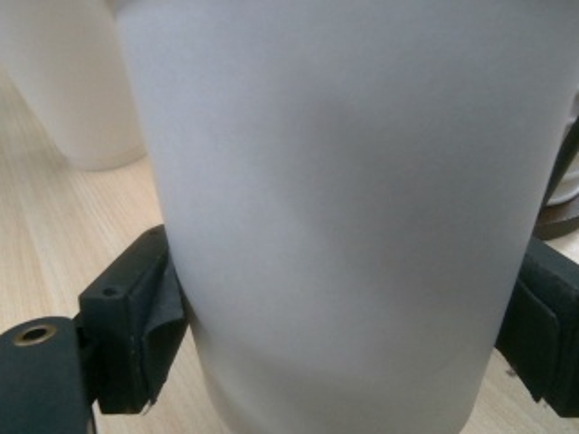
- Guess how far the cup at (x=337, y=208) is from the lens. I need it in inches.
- 1.8 in
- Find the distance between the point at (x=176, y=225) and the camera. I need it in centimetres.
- 6.1 cm
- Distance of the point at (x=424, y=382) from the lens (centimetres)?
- 6.6 cm
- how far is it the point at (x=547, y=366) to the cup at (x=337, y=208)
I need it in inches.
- 2.1 in
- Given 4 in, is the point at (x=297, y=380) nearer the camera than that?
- yes
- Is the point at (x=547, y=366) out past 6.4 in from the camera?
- no
